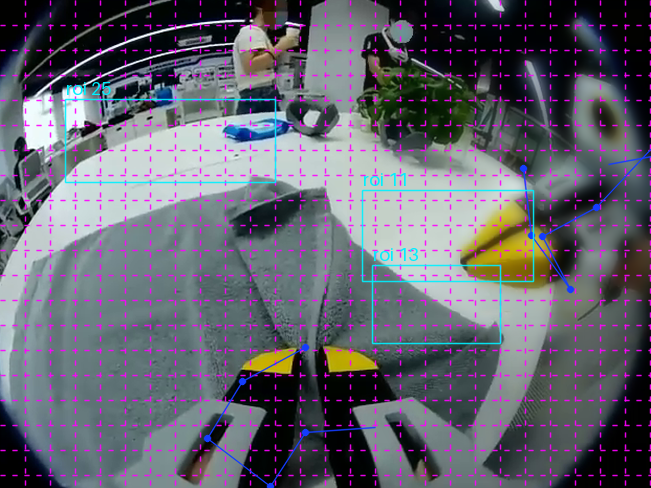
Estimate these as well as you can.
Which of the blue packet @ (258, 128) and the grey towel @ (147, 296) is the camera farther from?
The blue packet.
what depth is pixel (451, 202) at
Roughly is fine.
Approx. 38 cm.
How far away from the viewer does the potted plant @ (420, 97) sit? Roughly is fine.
Approx. 48 cm.
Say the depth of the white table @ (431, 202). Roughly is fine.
Approx. 36 cm.
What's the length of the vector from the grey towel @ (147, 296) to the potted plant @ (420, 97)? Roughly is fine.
Approx. 71 cm.
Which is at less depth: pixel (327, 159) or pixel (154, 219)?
Pixel (154, 219).
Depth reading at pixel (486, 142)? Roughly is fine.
Approx. 132 cm.
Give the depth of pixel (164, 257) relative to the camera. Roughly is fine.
Approx. 19 cm.
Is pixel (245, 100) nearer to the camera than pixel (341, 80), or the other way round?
Pixel (245, 100).
